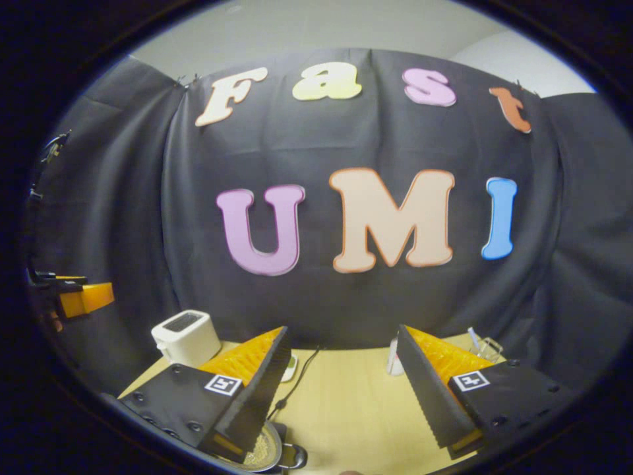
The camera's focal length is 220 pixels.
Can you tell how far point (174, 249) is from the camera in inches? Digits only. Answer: 24.8
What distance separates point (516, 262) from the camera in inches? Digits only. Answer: 20.4
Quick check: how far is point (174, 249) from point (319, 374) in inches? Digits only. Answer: 25.9
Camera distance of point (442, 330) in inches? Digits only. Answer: 23.7
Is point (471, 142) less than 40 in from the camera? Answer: yes
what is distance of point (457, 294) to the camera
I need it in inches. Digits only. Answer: 22.5
